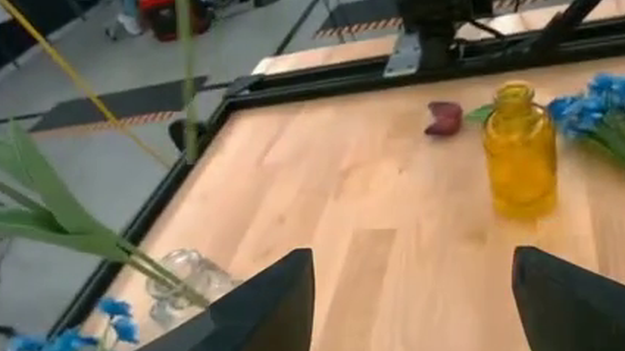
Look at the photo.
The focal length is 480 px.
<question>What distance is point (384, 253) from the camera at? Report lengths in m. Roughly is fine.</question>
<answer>The depth is 0.48 m.</answer>
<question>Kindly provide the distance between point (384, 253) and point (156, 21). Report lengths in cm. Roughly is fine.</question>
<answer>Somewhere around 422 cm.</answer>
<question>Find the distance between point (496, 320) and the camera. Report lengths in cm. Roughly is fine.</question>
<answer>Looks like 37 cm.</answer>
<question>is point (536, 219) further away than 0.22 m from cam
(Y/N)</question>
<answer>Y</answer>
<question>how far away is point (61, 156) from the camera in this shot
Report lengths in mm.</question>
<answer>Approximately 3260 mm.</answer>
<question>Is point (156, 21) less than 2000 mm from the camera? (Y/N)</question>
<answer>N</answer>
